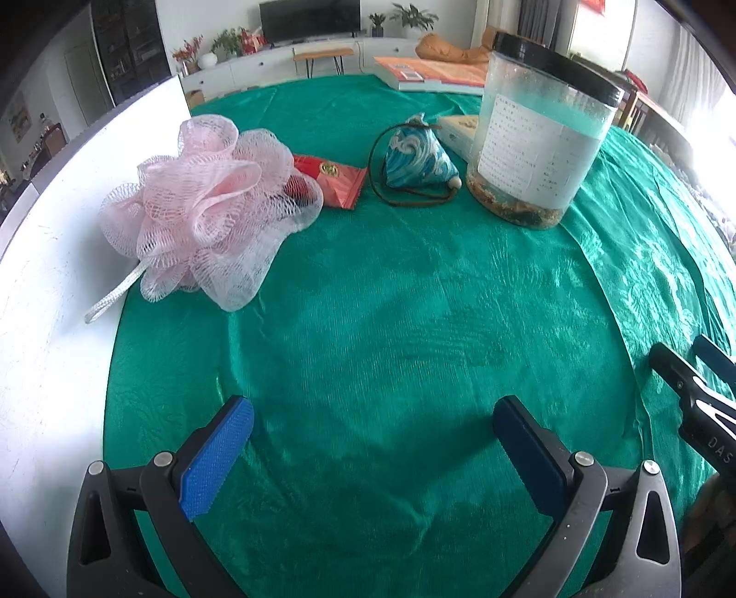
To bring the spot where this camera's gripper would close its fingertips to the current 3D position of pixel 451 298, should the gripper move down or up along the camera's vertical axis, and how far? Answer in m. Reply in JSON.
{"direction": "up", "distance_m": 0.043}

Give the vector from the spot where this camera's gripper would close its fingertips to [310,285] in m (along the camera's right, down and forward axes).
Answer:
(-0.032, -0.050, 0.012)

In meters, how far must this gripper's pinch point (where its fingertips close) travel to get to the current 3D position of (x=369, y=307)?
0.039

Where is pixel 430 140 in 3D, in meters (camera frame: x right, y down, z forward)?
(0.038, -0.114, 0.158)

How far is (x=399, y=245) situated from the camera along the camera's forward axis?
156 millimetres

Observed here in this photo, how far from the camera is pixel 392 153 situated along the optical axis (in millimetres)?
163

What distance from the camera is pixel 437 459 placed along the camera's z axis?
10.2 centimetres

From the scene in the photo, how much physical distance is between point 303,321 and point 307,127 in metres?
0.224

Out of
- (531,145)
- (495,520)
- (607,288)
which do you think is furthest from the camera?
(607,288)

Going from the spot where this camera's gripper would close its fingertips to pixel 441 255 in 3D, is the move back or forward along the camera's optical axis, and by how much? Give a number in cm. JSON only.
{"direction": "forward", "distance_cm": 2.3}

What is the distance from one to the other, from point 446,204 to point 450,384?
0.394 feet

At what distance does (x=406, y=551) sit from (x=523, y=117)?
21.3cm

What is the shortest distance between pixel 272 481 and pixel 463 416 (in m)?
0.085

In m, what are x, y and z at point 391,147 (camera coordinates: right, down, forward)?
(0.012, -0.111, 0.165)

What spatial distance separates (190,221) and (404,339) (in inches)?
4.17

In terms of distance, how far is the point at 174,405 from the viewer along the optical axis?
0.110 m

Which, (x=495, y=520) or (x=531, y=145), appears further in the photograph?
(x=531, y=145)

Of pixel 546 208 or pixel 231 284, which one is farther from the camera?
pixel 546 208

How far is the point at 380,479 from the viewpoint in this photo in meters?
0.098

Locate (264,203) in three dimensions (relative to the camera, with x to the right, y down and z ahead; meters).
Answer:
(-0.050, -0.051, 0.116)

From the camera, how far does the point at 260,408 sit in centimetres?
11.1

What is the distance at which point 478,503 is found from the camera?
0.092 m

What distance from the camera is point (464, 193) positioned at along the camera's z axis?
18.4 cm

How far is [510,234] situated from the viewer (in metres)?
0.164

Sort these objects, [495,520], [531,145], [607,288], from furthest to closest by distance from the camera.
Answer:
1. [607,288]
2. [531,145]
3. [495,520]

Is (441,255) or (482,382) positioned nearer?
(482,382)
